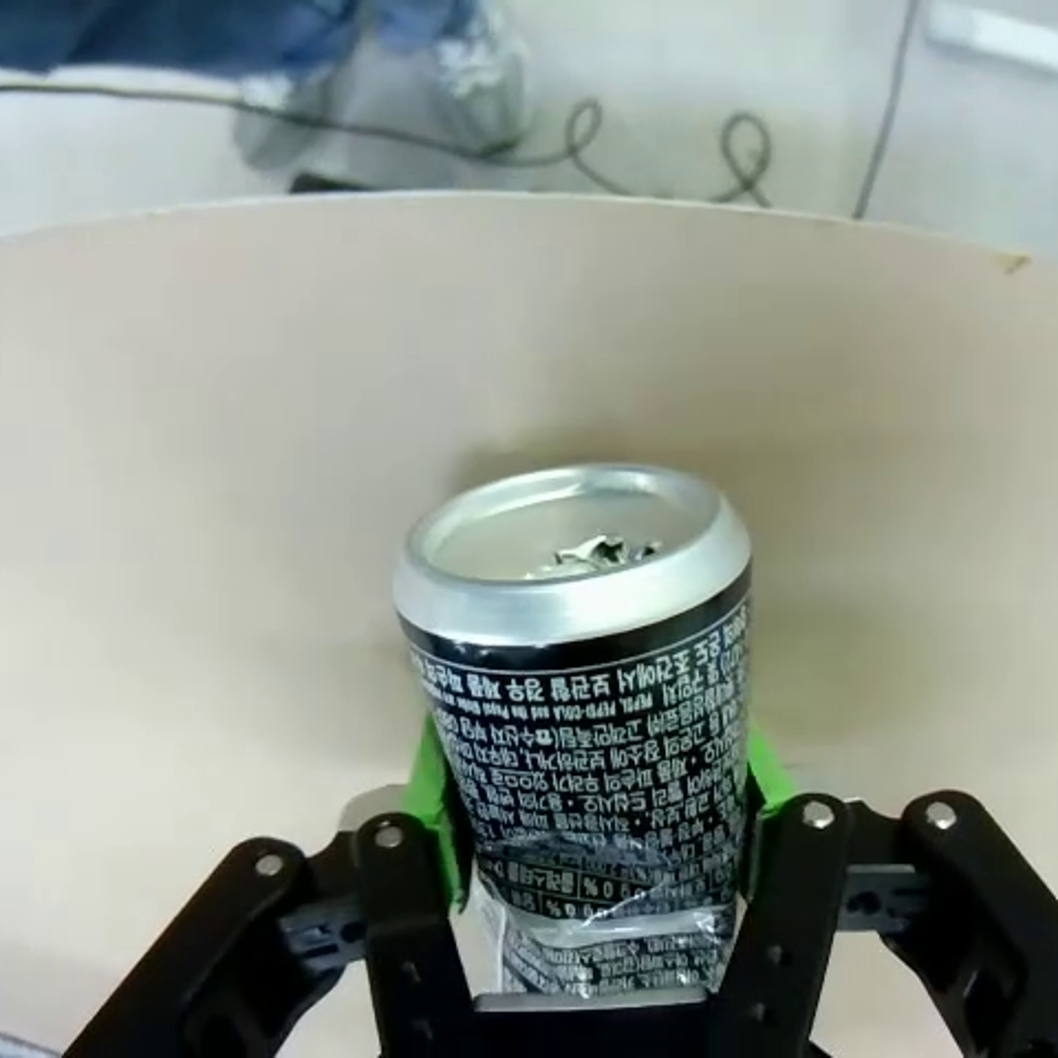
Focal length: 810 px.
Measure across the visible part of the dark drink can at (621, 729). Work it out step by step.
Actual span ≈ 4.2 cm
Endpoints: (437, 729), (746, 729)
Span in pixels = 746 - 437 = 309 px
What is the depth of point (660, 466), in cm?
13.3
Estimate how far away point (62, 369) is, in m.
0.13
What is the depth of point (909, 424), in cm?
12.9
